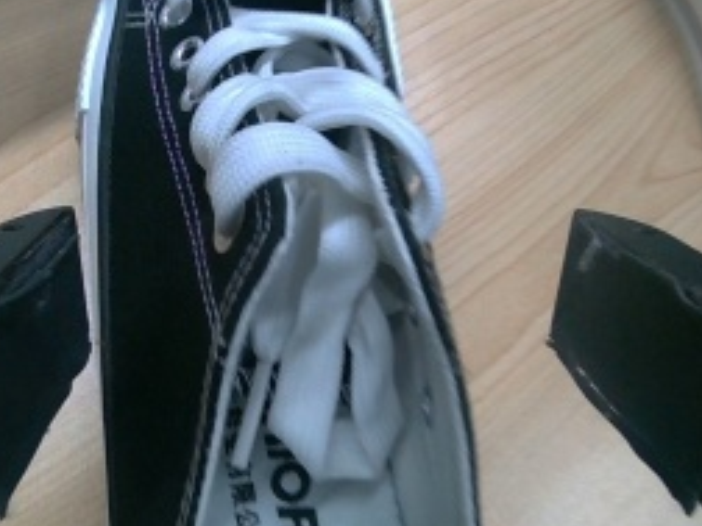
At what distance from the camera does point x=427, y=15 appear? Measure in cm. Around 22.7 cm.
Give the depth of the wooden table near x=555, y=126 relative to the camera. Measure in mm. Close to 222 mm.
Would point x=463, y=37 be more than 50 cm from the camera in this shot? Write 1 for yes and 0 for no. 0
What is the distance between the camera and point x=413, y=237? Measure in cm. The camera is 10.5 cm from point x=413, y=237.
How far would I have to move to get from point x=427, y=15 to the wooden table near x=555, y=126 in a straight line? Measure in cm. Around 6.2 cm, point to point.
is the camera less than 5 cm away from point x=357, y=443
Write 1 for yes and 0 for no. 0
